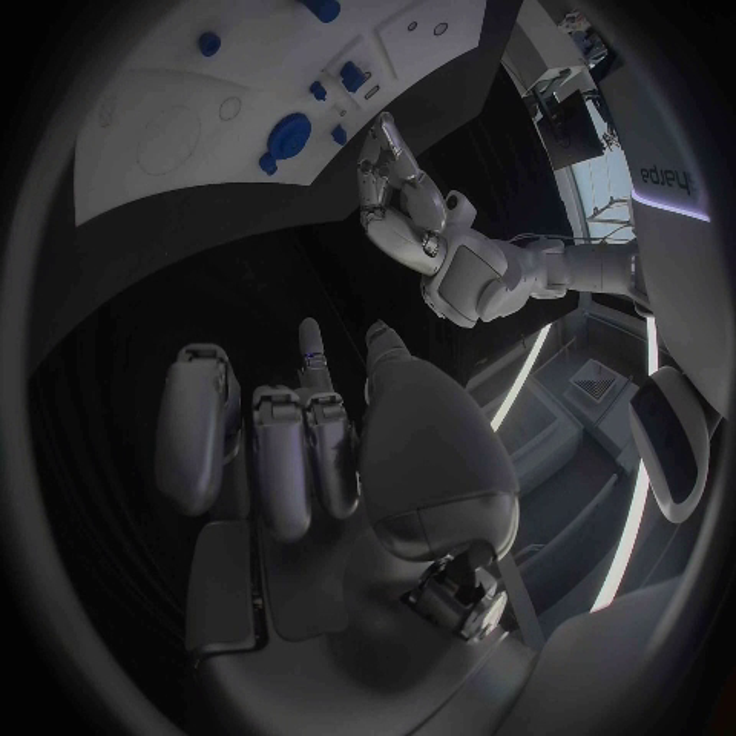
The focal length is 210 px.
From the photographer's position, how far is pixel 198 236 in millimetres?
230

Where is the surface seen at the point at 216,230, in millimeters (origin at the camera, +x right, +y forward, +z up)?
(-241, 258, 180)

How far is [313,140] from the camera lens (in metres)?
0.235

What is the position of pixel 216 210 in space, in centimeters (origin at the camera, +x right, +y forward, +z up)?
(-21.4, 22.1, 18.3)

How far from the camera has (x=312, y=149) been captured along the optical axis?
9.92 inches

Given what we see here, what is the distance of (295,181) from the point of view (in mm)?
305

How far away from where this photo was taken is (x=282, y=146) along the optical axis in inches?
7.44

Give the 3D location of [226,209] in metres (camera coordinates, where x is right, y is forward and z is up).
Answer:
(-0.209, 0.235, 0.193)

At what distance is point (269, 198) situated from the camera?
0.299 m

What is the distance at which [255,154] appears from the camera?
18.4 cm

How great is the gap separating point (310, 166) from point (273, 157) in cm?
11.9

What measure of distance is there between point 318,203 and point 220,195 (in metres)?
0.313

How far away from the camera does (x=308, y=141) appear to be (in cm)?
23.2

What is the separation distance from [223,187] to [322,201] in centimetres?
32.8

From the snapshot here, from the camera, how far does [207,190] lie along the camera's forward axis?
6.95 inches

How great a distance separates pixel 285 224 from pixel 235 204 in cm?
21.9
